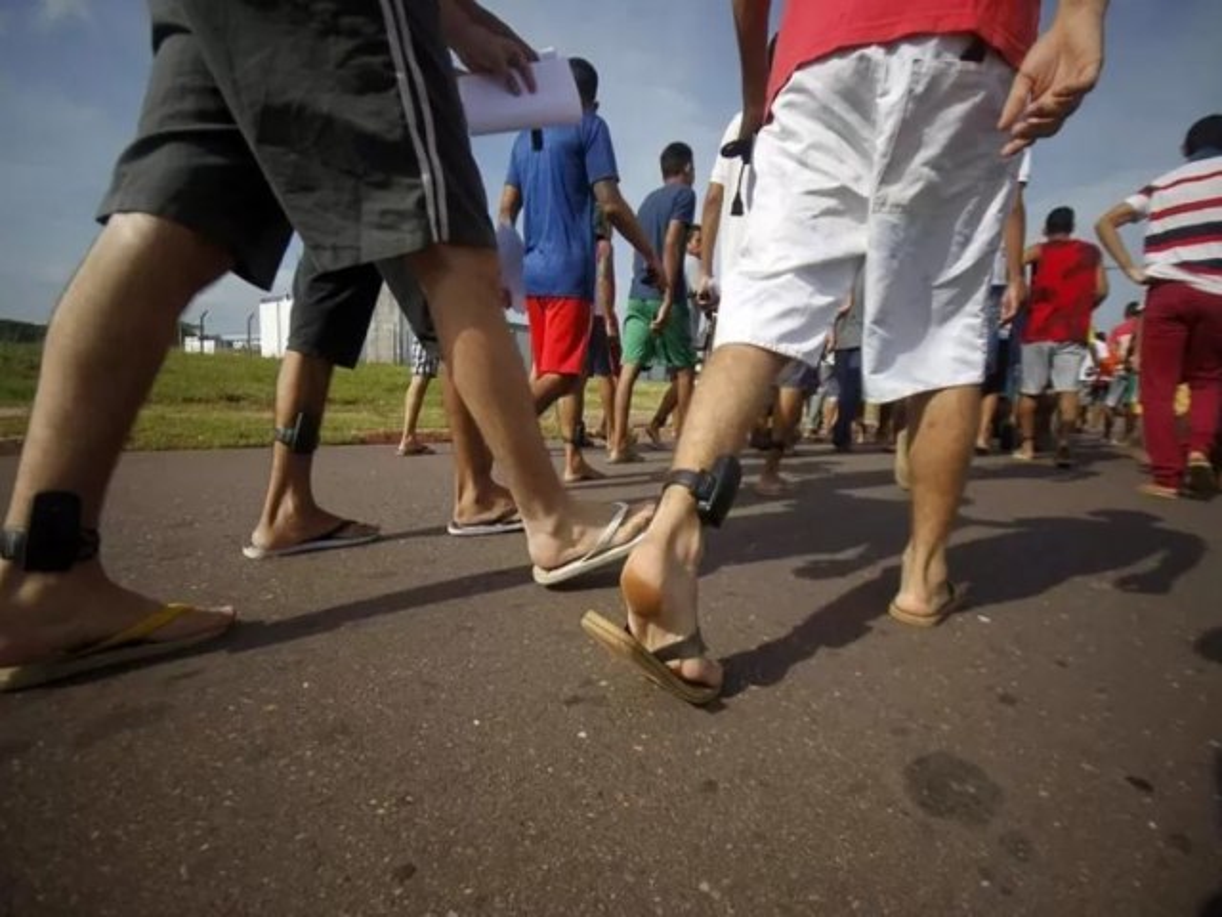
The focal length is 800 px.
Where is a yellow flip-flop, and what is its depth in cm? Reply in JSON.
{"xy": [936, 614], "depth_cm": 117.0}
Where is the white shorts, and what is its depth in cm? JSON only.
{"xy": [877, 213], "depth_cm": 105.9}
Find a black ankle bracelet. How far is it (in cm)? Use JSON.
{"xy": [711, 488], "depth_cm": 93.5}
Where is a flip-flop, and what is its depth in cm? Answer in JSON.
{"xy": [653, 658], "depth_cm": 87.5}
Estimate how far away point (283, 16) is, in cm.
91.6
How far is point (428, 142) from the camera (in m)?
0.97
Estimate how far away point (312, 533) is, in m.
1.47
